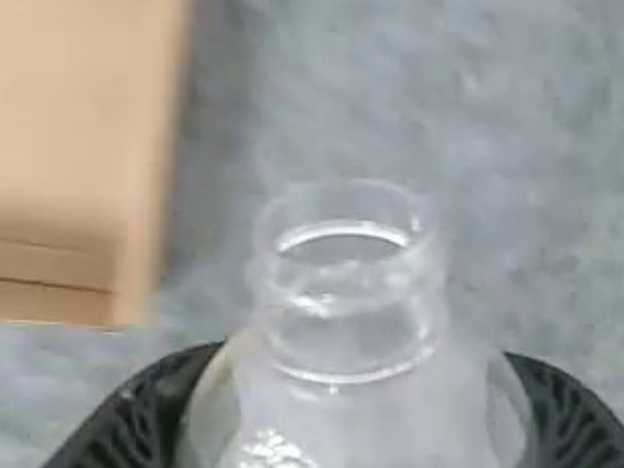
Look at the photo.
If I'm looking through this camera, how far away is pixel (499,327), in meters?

Maybe 0.288 m.

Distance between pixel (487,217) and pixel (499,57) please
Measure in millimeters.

I get 50 mm.

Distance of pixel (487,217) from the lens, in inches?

Roughly 11.2 in from the viewpoint.

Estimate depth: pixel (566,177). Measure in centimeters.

Approximately 28.5 cm.

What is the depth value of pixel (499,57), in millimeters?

Close to 282 mm.

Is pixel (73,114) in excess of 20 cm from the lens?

yes

